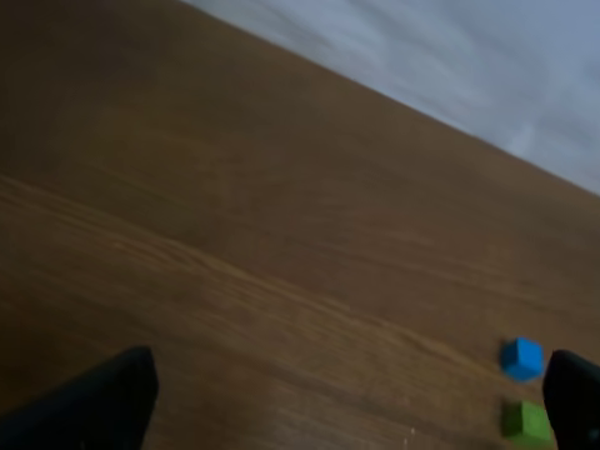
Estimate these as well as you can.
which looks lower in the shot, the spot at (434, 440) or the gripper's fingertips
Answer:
The spot at (434, 440) is lower in the shot.
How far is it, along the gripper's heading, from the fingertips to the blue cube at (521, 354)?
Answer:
That'd be 0.219 meters.
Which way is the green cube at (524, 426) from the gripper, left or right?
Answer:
Confirmed: right.
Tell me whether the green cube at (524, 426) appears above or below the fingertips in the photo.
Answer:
The green cube at (524, 426) appears below the fingertips in the photo.
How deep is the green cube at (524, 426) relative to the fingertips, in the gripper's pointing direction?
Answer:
Around 0.159 meters forward.
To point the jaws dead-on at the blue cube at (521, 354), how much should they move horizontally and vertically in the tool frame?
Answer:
Shift 0.149 meters right and 0.198 meters down.
